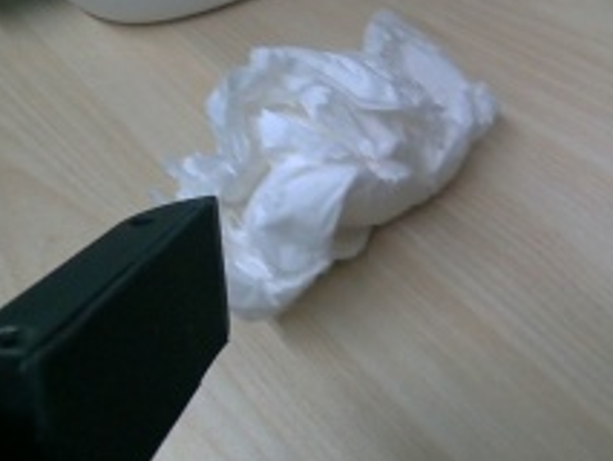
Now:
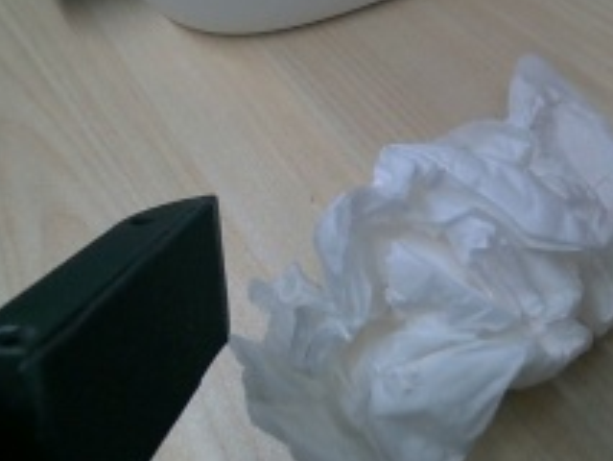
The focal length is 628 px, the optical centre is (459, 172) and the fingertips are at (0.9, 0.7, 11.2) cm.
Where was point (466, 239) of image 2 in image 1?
[311, 100]
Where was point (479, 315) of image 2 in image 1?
[325, 148]
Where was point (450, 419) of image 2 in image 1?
[308, 221]
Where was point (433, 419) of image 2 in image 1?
[297, 223]
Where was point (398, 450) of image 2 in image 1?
[278, 255]
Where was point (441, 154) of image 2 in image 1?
[295, 50]
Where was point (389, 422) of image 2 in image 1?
[269, 231]
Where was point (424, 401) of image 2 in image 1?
[289, 209]
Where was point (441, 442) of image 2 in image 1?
[308, 246]
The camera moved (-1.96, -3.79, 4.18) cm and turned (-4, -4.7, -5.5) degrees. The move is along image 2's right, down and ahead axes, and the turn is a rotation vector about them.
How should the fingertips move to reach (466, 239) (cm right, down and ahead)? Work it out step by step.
Match in image 1: (311, 100)
Lens distortion: small
Without the rotation = (311, 100) rotated by (4, 4.7, 5.5) degrees = (373, 45)
Disparity in y = 45 − 239 = -194 px
Pixels from centre = 45 − 172 = -127 px
Depth = (focal length × move down − pixels from centre × move ahead) / disparity = (628 × (-3.79) − (-127) × 4.18) / (-194) = (-2380.12 − (-530.86)) / (-194) = -1849.26 / (-194) = 9.5 cm
Right of the camera = (x − centre x) × depth / focal length = (466 − 459) × 9.5 / 628 = 0.1 cm
Down from the camera = (y − centre y) × depth / focal length = (239 − 172) × 9.5 / 628 = 1.0 cm
From the fingertips = (right, down, depth) − fingertips = (0.1, 1.0, 9.5) − (0.9, 0.7, 11.2) = (-0.8, 0.3, -1.7) cm
Between the fingers? yes
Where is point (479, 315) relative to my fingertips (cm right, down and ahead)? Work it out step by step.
Match in image 1: (325, 148)
Lens distortion: small
Without the rotation = (325, 148) rotated by (4, 4.7, 5.5) degrees = (382, 94)
Disparity in y = 94 − 315 = -221 px
Pixels from centre = 94 − 172 = -78 px
Depth = (focal length × move down − pixels from centre × move ahead) / disparity = (628 × (-3.79) − (-78) × 4.18) / (-221) = (-2380.12 − (-326.04)) / (-221) = -2054.08 / (-221) = 9.3 cm
Right of the camera = (x − centre x) × depth / focal length = (479 − 459) × 9.3 / 628 = 0.3 cm
Down from the camera = (y − centre y) × depth / focal length = (315 − 172) × 9.3 / 628 = 2.1 cm
From the fingertips = (right, down, depth) − fingertips = (0.3, 2.1, 9.3) − (0.9, 0.7, 11.2) = (-0.6, 1.4, -1.9) cm
Between the fingers? yes
